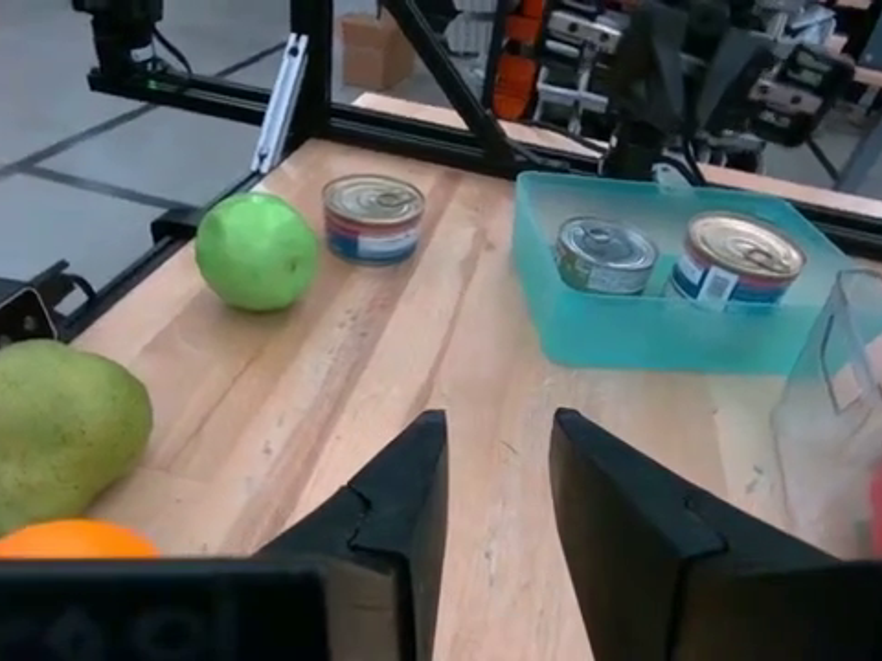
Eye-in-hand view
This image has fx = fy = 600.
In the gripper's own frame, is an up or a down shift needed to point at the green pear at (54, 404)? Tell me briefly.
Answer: Move down.
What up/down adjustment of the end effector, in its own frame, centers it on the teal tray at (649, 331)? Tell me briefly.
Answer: The gripper should go 8.9 cm down.
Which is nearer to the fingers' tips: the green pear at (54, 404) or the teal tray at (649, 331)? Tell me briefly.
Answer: It's the green pear.
